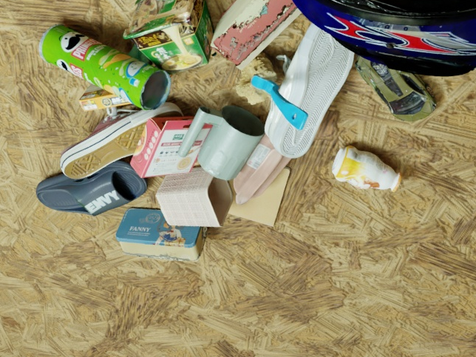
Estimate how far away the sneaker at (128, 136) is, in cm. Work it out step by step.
Edges: (59, 166), (180, 109)
Physical size across the view ~ 24.0 cm
Size in the image = sqrt((180 - 59)**2 + (166 - 109)**2) = 134 px
Focal length ~ 680 px
Depth = focal length * physical size / size in the image = 680 * 24.0 / 134 = 121.8 cm
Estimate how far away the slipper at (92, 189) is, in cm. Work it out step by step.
Edges: (40, 202), (144, 179)
Physical size across the view ~ 21.0 cm
Size in the image = sqrt((144 - 40)**2 + (202 - 179)**2) = 107 px
Depth = focal length * physical size / size in the image = 680 * 21.0 / 107 = 133.5 cm
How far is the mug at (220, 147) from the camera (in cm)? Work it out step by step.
Edges: (243, 108), (205, 171)
Physical size across the view ~ 12.6 cm
Size in the image = sqrt((243 - 205)**2 + (171 - 108)**2) = 74 px
Depth = focal length * physical size / size in the image = 680 * 12.6 / 74 = 115.8 cm
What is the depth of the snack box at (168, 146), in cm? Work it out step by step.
Edges: (130, 164), (211, 125)
Physical size across the view ~ 15.6 cm
Size in the image = sqrt((211 - 130)**2 + (164 - 125)**2) = 90 px
Depth = focal length * physical size / size in the image = 680 * 15.6 / 90 = 117.9 cm
